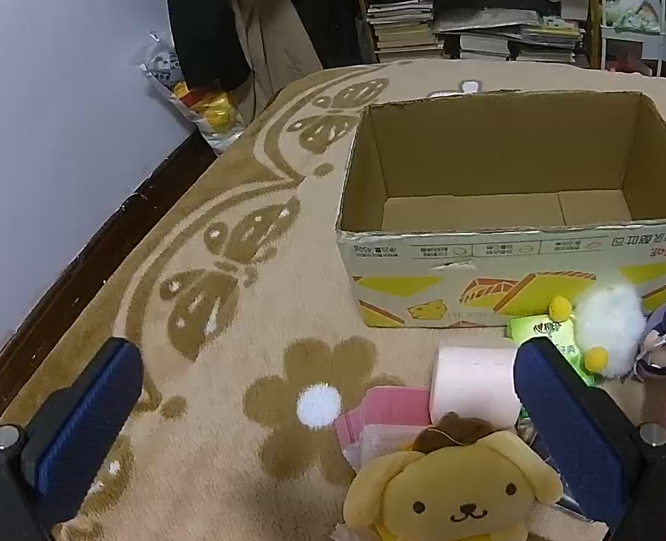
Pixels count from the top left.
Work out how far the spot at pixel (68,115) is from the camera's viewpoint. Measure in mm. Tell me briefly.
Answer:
Relative to the camera, the spot at pixel (68,115) sits at a depth of 974 mm.
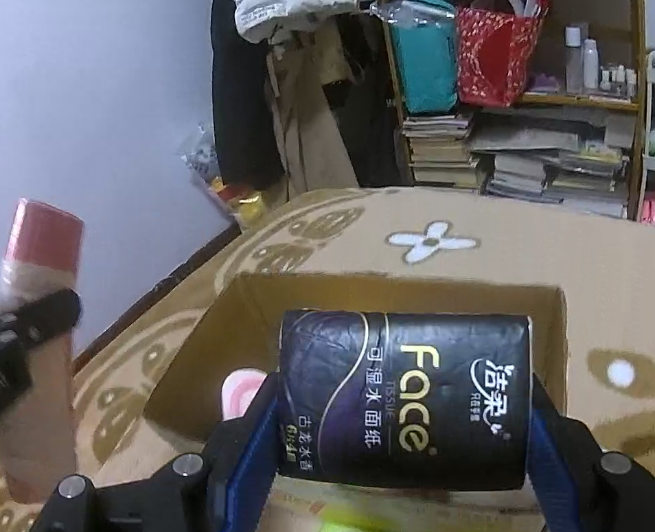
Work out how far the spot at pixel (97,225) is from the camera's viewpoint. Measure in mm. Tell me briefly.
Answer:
Relative to the camera, the spot at pixel (97,225) sits at a depth of 1125 mm.
